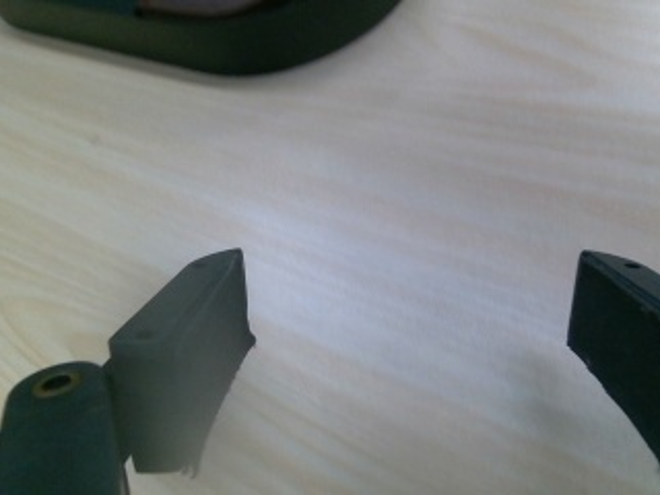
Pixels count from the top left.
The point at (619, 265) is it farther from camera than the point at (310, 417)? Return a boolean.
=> False
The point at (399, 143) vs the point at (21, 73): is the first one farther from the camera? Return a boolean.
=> False
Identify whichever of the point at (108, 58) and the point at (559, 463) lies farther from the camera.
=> I'd go with the point at (108, 58).
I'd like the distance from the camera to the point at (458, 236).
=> Approximately 6.0 inches.
